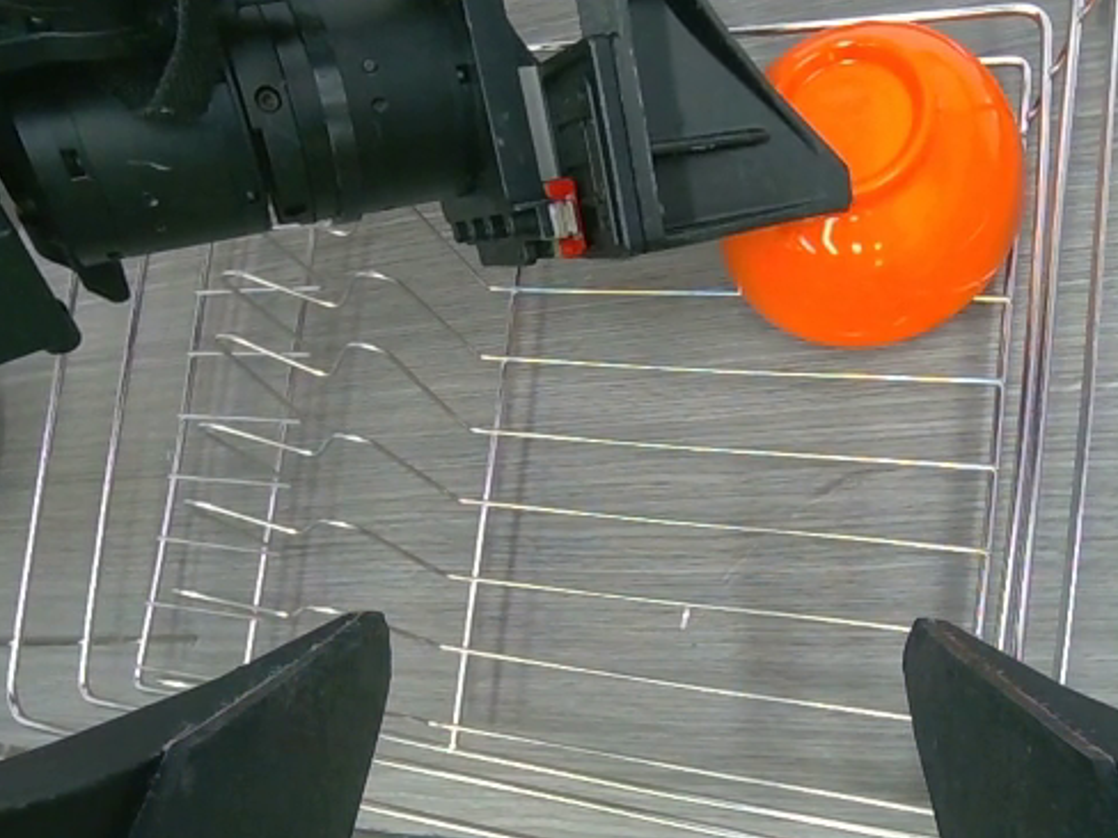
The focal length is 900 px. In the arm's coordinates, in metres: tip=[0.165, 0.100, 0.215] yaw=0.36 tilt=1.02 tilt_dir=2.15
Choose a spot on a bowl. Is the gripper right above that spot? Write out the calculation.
Bowl: pixel (912, 111)
Where the gripper would land: (826, 638)
Error right in the image ≈ 0.041 m
Error up in the image ≈ 0.157 m
Image right, in the arm's axes = (cos(yaw), sin(yaw)) = (cos(0.36), sin(0.36)) = (0.936, 0.352)
Image up, in the arm's axes = (-sin(yaw), cos(yaw)) = (-0.352, 0.936)
Move = error right · image right + error up · image up = 0.041 · (0.936, 0.352) + 0.157 · (-0.352, 0.936) = (-0.017, 0.161) m
Target = tip + move = (0.165, 0.100) + (-0.017, 0.161) = (0.148, 0.261) m
Distance to move = √((-0.017)² + 0.161²) = 0.162 m
Lined up (within 0.02 m)? 0.162 ≥ 0.02, so no
